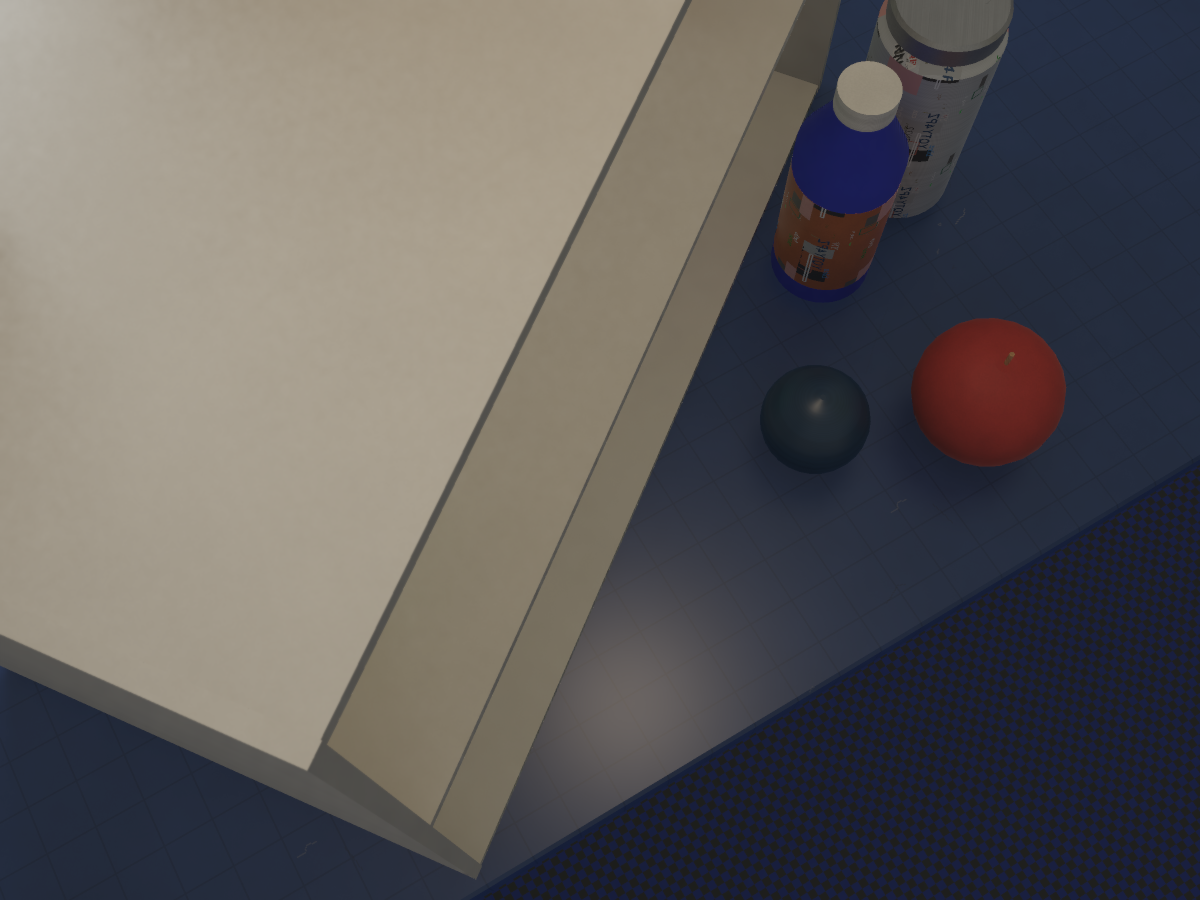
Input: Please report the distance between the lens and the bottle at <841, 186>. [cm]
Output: 63.5
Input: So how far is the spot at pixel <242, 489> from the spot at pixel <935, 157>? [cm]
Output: 50.0
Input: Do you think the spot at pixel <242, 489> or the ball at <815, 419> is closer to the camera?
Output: spot at pixel <242, 489>
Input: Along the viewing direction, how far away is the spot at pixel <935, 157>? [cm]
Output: 69.8
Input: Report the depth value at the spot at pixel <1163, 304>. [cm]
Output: 73.7
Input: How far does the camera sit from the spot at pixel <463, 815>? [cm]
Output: 63.2
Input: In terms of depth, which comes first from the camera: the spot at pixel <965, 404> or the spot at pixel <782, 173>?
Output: spot at pixel <965, 404>
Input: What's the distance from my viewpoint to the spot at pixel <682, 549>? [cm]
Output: 68.7
